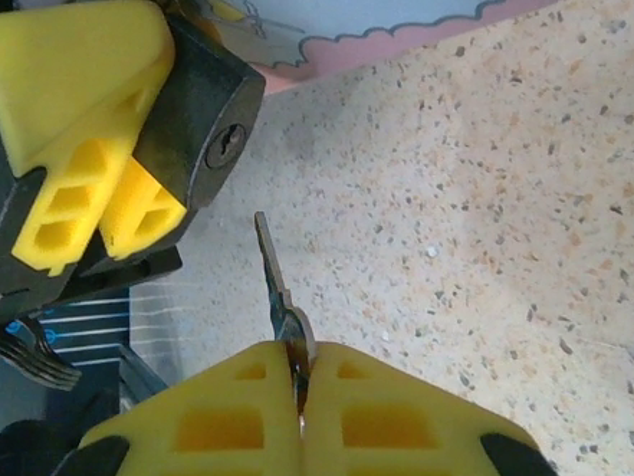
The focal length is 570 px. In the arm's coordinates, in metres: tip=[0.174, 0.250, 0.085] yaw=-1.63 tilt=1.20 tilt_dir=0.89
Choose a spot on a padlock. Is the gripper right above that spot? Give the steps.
Padlock: at (203, 121)
Spot straight below the gripper: (608, 335)
Offset right in the image ~ -0.019 m
Offset up in the image ~ 0.045 m
Image right, in the arm's axes = (cos(yaw), sin(yaw)) = (cos(-1.63), sin(-1.63)) = (-0.059, -0.998)
Image up, in the arm's axes = (-sin(yaw), cos(yaw)) = (0.998, -0.059)
Move = offset right * image right + offset up * image up = -0.019 * (-0.059, -0.998) + 0.045 * (0.998, -0.059) = (0.046, 0.016) m
New position = tip + move = (0.174, 0.250) + (0.046, 0.016) = (0.220, 0.266) m
Length of the move = sqrt(0.046**2 + 0.016**2) = 0.049 m
Lined up (within 0.02 m)? 0.049 >= 0.02, so no
